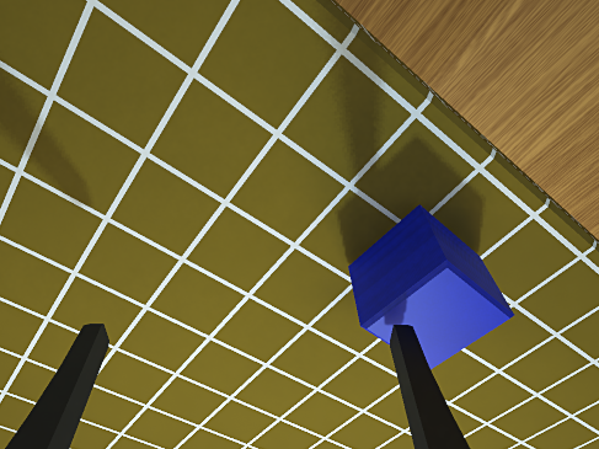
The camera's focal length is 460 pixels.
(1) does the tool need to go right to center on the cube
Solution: yep
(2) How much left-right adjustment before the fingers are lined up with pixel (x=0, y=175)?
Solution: Approximately 0.085 m left.
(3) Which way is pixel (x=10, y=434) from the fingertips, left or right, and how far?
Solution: For pixel (x=10, y=434): 0.138 m left.
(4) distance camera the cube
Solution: It's about 0.142 m away.
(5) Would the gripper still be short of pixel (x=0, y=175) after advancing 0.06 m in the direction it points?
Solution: nope
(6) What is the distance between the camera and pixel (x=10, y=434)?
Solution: I'd estimate 0.251 m.
